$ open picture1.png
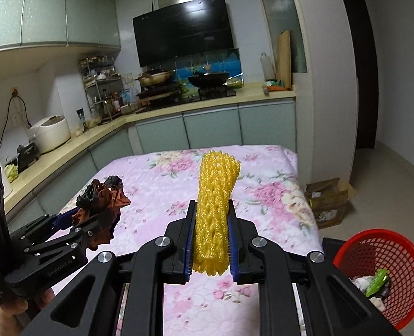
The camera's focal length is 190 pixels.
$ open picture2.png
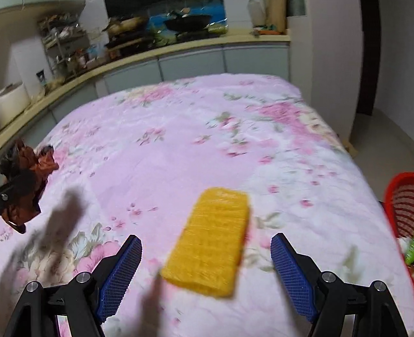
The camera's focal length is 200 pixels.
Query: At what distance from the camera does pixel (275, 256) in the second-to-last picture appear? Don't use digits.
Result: seven centimetres
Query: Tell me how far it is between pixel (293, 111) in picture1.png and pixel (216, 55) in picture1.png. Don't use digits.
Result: eighty-seven centimetres
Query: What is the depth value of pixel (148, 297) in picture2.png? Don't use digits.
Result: eleven centimetres
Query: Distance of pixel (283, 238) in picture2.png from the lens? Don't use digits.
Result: ten centimetres
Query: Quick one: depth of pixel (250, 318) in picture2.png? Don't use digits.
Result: nine centimetres
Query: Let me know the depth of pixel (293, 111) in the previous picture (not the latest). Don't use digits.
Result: one hundred nine centimetres
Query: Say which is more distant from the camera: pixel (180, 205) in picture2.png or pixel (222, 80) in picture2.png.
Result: pixel (222, 80) in picture2.png
